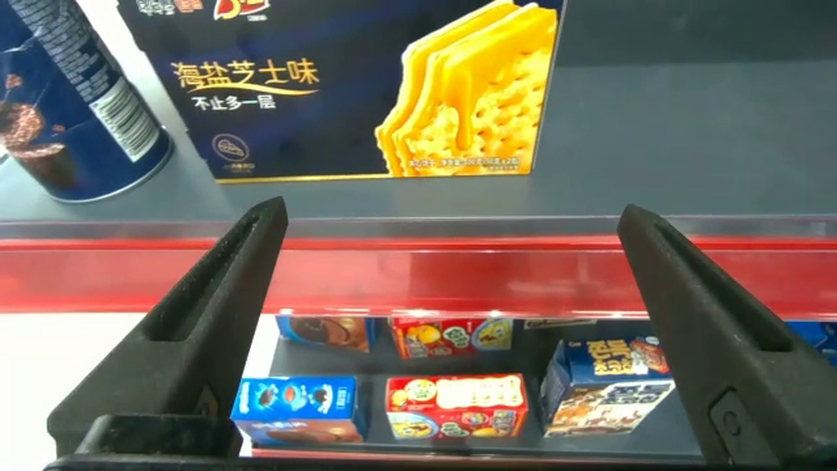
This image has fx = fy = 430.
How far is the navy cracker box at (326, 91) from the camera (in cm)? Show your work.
True size ≈ 16.5 cm
Edges: (168, 91), (546, 91)
Size in the image = 546 - 168 = 378 px
Distance from the camera = focal length * true size / size in the image = 430 * 16.5 / 378 = 18.8 cm
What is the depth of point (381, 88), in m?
0.175
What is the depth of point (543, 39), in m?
0.153
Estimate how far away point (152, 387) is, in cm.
6.9
